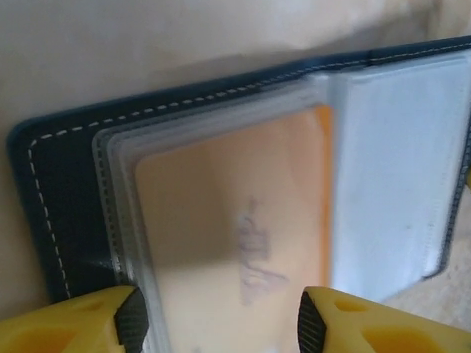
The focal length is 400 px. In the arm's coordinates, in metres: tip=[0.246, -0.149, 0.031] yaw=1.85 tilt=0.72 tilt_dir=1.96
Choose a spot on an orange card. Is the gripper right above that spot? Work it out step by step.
Orange card: pixel (233, 216)
Where the gripper would land: (203, 291)
Error right in the image ~ 0.009 m
Error up in the image ~ 0.018 m
Image right, in the arm's axes = (cos(yaw), sin(yaw)) = (cos(1.85), sin(1.85)) = (-0.276, 0.961)
Image up, in the arm's axes = (-sin(yaw), cos(yaw)) = (-0.961, -0.276)
Move = error right * image right + error up * image up = 0.009 * (-0.276, 0.961) + 0.018 * (-0.961, -0.276) = (-0.020, 0.004) m
Goal = tip + move = (0.246, -0.149) + (-0.020, 0.004) = (0.226, -0.145) m
Distance to move = sqrt((-0.020)**2 + 0.004**2) = 0.02040 m
Lined up (within 0.02 m)? 0.02040 >= 0.02, so no
